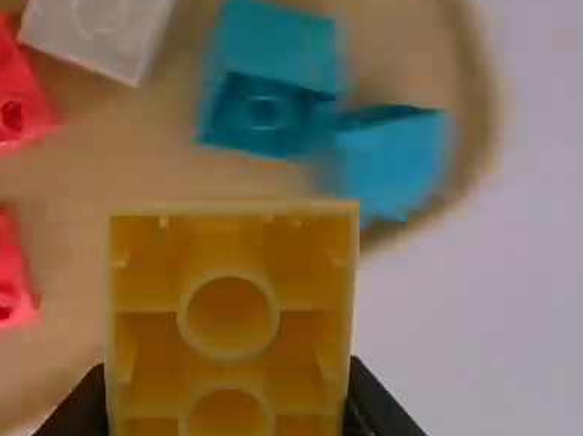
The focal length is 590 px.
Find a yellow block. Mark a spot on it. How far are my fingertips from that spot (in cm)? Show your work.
Where the fingertips would meet: pixel (230, 392), depth ≈ 9.5 cm
Yellow block: pixel (230, 266), depth ≈ 7.8 cm
Ahead = object depth - fingertip depth = 7.8 - 9.5 = -1.7 cm
Right of the fingertips ≈ 0.0 cm
Down from the fingertips ≈ -2.3 cm
Distance = sqrt(ahead^2 + right^2 + down^2) = sqrt((-1.7)^2 + 0.0^2 + (-2.3)^2) = 2.9 cm
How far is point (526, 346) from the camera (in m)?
0.212
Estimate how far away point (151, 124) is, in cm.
17.0
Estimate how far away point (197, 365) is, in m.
0.084
